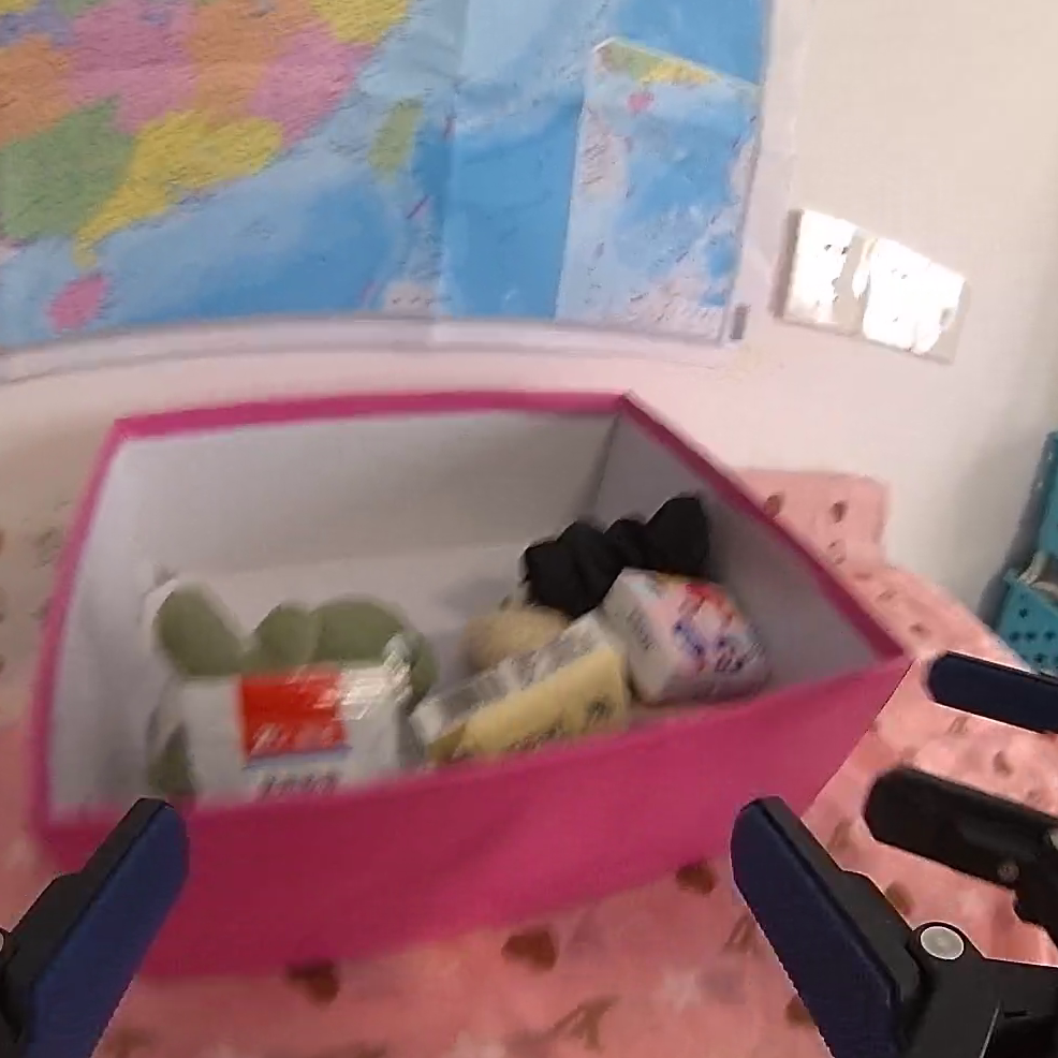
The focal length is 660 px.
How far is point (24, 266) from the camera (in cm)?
25.9
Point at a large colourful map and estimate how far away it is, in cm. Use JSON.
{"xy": [447, 112], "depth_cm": 27.8}
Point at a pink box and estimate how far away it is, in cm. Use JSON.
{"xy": [406, 500], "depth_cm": 38.2}
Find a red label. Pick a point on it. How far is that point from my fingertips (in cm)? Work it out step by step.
Where the fingertips would meet: at (457, 782), depth: about 13.1 cm
Red label: at (293, 713), depth: about 21.7 cm
Ahead = object depth - fingertip depth = 21.7 - 13.1 = 8.6 cm
Right of the fingertips: about -5.6 cm
Down from the fingertips: about 0.0 cm
Straight-line distance = sqrt(ahead^2 + right^2 + down^2) = sqrt(8.6^2 + (-5.6)^2 + 0.0^2) = 10.3 cm
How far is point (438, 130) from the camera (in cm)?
28.3
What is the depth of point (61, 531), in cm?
33.1
